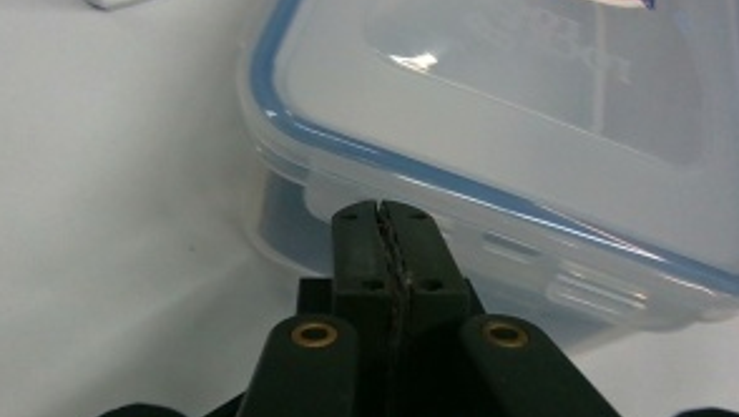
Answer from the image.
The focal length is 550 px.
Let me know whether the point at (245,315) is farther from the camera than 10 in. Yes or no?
no
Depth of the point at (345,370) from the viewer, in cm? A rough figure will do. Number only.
7
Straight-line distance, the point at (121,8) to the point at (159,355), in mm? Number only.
127
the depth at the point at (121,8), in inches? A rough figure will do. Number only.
7
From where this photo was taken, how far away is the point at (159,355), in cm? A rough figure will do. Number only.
14
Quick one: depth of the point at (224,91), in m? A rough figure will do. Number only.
0.18
